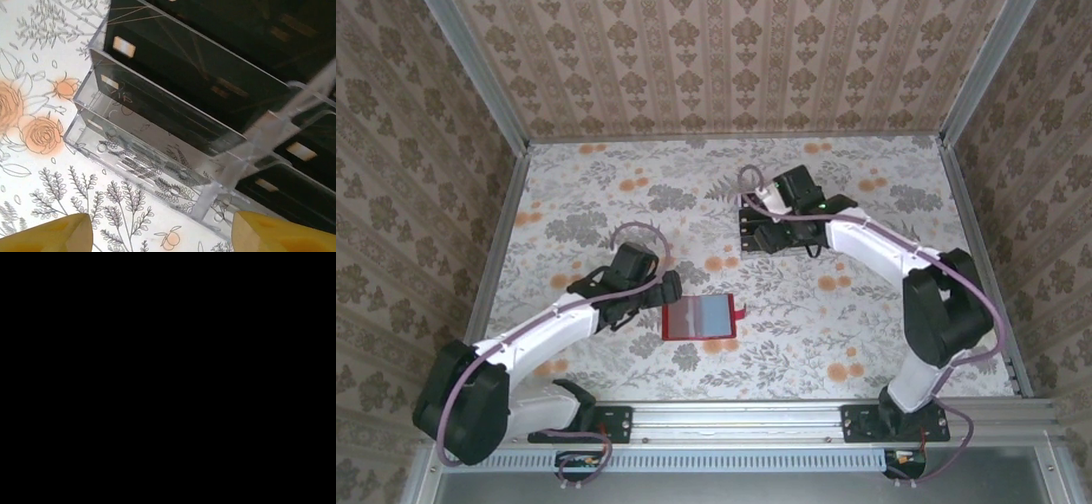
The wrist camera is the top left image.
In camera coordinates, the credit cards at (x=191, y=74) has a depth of 12 centimeters.
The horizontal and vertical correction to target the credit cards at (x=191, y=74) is 1 centimeter right and 4 centimeters up.
